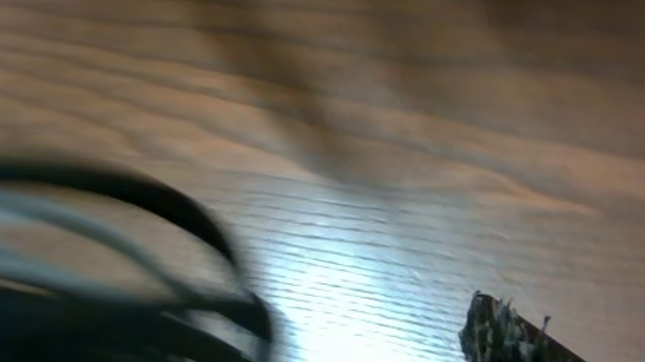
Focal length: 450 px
The distance between the lens and the point at [141, 317] is 0.236 metres.
The straight-line distance between the point at [281, 317] and the point at [141, 317] is 0.082 metres.
Taking depth into account, the point at [244, 341] and the point at [267, 230] are 0.061 metres apart.
The actual distance between the point at [123, 225] and the point at [285, 358] is close to 0.105 metres.
The point at [116, 191] appears at a camera distance of 0.223 metres.
In camera coordinates, the point at [285, 358] has a depth of 0.215 metres.
